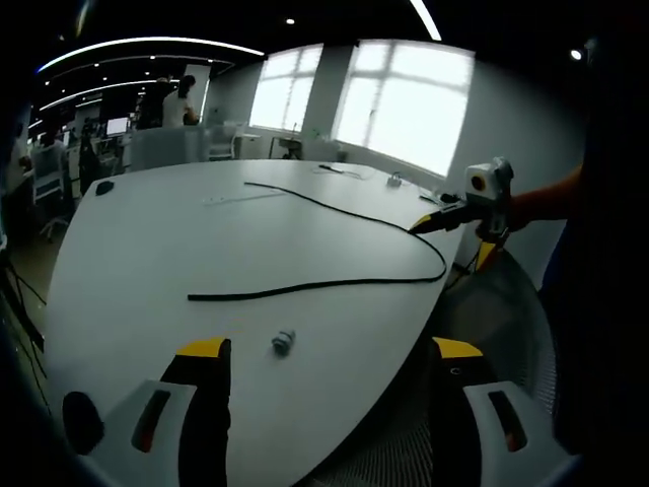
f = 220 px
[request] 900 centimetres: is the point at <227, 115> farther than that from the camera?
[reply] No.
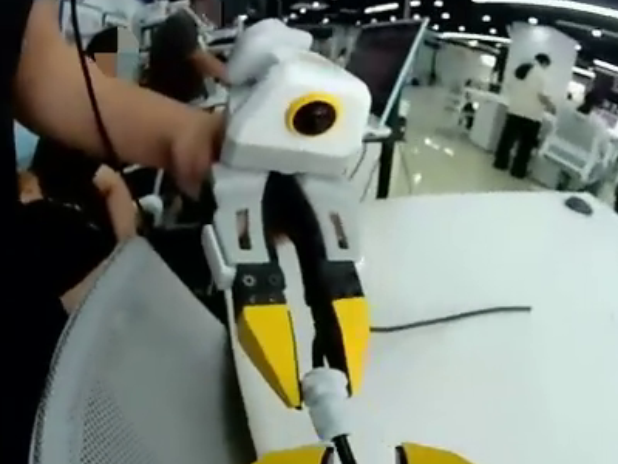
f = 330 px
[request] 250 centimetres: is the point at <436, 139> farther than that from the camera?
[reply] Yes.
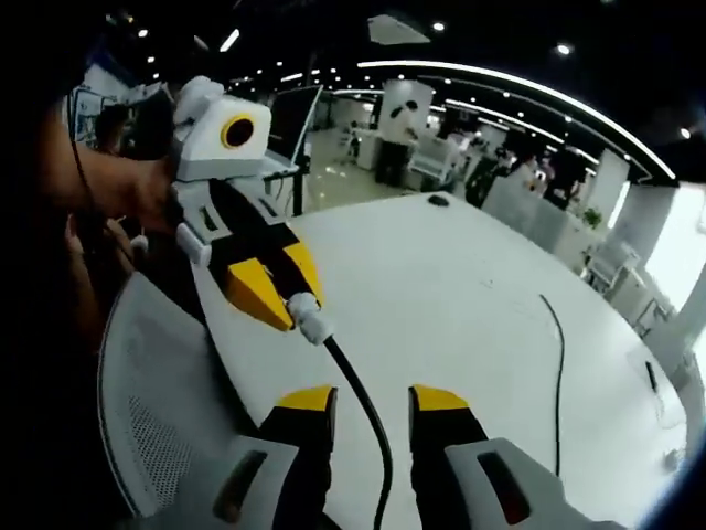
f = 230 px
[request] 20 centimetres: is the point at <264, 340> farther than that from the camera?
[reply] Yes.
